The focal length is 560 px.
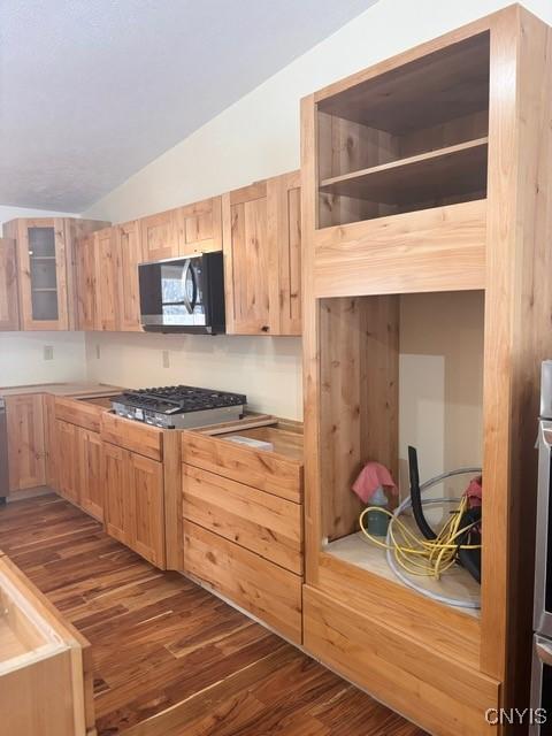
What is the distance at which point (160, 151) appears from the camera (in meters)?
3.89

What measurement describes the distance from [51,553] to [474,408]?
2.68 meters

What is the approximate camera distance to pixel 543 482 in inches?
58.5

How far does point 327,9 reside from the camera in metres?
2.54

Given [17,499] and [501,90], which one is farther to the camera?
[17,499]

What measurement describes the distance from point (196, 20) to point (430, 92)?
4.03 ft

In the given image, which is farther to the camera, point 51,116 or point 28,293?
point 28,293

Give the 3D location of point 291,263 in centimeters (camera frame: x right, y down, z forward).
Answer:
(7, -49, 262)

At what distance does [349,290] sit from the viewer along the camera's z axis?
2.05 metres

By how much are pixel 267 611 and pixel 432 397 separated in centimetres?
121

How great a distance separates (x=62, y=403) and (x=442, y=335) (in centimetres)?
297

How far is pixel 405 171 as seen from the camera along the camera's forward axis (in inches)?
78.6

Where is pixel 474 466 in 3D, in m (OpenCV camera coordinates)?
(0.82, 0.41, 2.32)

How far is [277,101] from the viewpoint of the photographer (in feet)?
10.00

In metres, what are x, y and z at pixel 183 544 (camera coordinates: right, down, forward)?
(-0.50, 0.95, 3.01)

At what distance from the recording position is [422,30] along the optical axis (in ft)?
7.68

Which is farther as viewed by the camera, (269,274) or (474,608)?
(269,274)

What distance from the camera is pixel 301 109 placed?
2150 millimetres

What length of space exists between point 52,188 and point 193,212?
181 centimetres

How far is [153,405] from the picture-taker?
3.20 meters

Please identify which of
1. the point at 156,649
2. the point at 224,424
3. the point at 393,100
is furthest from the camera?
the point at 224,424

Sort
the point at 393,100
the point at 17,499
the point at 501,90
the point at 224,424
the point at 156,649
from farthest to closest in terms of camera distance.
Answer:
the point at 17,499 → the point at 224,424 → the point at 156,649 → the point at 393,100 → the point at 501,90

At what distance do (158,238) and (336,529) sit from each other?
2.16 m
